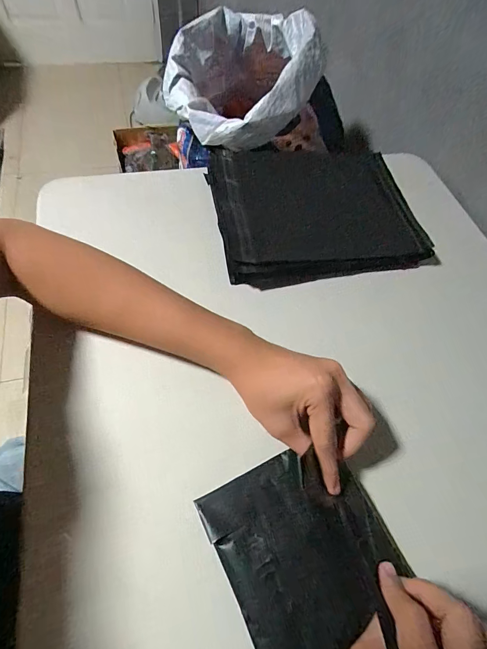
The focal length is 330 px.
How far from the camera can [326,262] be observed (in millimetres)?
401

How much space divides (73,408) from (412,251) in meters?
0.415

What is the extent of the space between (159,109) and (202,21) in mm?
925

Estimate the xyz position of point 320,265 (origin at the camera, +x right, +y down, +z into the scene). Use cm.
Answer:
(9.3, -7.2, 40.0)

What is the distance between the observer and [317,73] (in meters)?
0.499

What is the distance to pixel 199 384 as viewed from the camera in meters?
0.322

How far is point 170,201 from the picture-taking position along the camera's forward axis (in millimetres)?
500

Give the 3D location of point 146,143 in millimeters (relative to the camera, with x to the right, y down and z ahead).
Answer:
(-263, -490, 899)

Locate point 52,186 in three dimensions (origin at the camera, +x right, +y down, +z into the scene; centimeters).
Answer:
(-25.7, -18.6, 44.7)

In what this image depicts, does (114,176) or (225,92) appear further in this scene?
(225,92)

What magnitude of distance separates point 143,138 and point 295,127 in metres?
0.565

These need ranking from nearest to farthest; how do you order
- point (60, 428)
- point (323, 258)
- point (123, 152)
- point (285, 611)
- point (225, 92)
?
point (285, 611)
point (60, 428)
point (323, 258)
point (225, 92)
point (123, 152)

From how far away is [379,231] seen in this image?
42.9 cm

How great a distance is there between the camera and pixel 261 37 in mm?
579

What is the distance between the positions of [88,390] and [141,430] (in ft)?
0.201

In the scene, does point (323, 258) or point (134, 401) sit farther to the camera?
point (323, 258)

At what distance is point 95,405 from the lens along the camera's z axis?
303mm

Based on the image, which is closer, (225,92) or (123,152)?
(225,92)

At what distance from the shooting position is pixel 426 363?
0.531 meters

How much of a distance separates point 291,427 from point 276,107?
42.7 centimetres

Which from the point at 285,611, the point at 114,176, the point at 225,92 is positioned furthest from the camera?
the point at 225,92

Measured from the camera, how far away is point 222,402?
0.317 m

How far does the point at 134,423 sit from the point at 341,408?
7.26 inches
